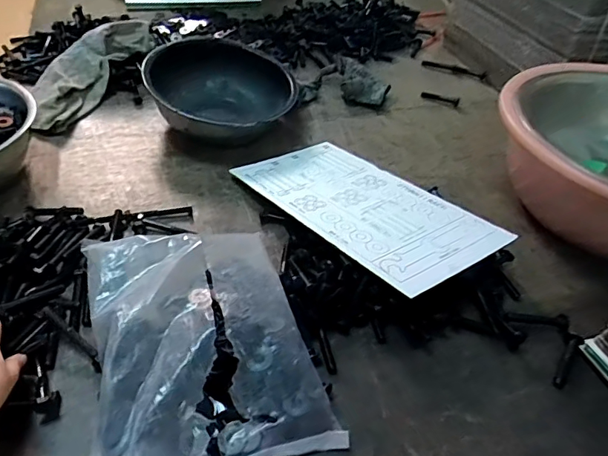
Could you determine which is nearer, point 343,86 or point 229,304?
point 229,304

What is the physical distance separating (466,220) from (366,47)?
583mm

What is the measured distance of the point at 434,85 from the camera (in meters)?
1.05

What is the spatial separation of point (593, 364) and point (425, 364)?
17.4cm

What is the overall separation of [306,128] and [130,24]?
37.2cm

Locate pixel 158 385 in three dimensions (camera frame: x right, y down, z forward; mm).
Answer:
(-128, 138, 403)

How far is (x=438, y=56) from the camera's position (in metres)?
1.21

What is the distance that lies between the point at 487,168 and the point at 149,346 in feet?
1.96

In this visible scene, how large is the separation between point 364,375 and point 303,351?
7.8 cm

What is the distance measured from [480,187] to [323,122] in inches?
11.00

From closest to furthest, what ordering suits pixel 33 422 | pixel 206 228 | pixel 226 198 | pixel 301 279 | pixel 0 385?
1. pixel 0 385
2. pixel 33 422
3. pixel 301 279
4. pixel 206 228
5. pixel 226 198

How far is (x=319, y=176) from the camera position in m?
0.70

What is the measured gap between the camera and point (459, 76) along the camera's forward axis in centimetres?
102.7

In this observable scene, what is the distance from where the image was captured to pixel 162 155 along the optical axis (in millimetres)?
728

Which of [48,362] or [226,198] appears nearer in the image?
[48,362]

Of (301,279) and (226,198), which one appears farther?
(226,198)

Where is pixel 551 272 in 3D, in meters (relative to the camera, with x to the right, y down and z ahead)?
(0.308, 0.057, 0.647)

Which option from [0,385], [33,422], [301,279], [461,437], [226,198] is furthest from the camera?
[226,198]

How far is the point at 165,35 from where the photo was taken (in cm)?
104.7

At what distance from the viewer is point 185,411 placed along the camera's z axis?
1.328 feet

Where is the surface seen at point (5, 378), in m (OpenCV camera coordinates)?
(-0.245, 0.124, 0.360)

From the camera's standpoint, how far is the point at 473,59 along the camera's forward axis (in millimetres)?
1075

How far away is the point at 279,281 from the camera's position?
507mm
